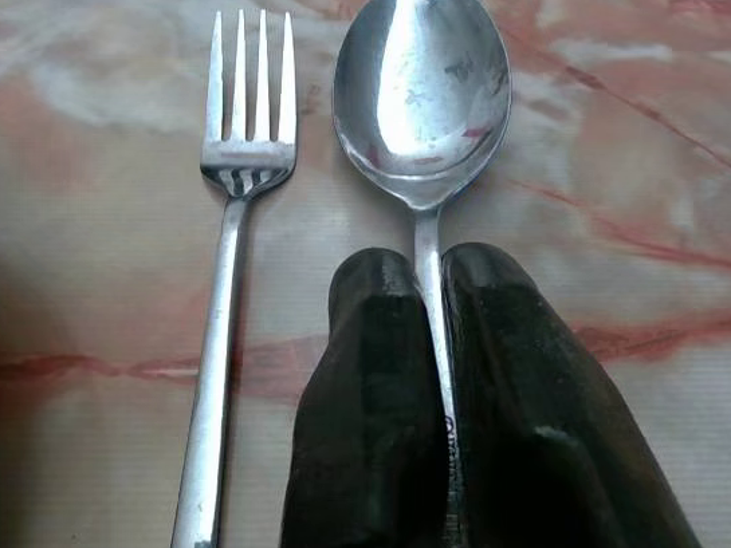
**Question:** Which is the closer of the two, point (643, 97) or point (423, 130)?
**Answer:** point (423, 130)

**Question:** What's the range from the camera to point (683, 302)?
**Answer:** roughly 11.4 centimeters

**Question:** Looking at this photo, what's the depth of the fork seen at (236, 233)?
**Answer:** roughly 11.4 centimeters

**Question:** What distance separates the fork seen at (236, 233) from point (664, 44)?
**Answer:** roughly 14.6 centimeters

